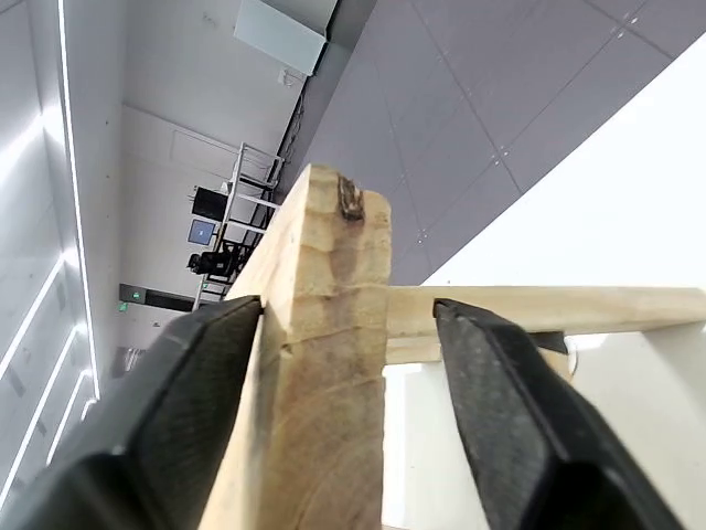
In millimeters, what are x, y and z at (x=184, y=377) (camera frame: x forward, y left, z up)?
(60, 30, -17)

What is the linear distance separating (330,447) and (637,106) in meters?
0.297

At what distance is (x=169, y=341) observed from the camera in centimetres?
6.5

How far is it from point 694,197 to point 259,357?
0.251 metres

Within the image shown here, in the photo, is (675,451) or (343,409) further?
(675,451)

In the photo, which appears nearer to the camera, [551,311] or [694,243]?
[551,311]

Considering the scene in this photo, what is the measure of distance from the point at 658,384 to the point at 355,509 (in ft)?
0.651

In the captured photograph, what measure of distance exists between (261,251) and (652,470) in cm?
22.5

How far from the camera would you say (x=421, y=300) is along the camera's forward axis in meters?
0.118

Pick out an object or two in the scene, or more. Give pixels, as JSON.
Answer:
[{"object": "metal rack", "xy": [248, 182]}]

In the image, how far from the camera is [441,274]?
366 millimetres

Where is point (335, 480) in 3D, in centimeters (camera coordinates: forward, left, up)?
(7.3, 0.3, -4.3)

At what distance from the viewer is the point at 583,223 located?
24.3 centimetres

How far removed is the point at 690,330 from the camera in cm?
17.5

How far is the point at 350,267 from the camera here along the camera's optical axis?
0.302 feet

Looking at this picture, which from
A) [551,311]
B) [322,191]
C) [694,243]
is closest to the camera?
[322,191]

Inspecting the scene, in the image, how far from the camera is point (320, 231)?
93 millimetres

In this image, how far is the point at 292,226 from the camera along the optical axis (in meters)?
0.100
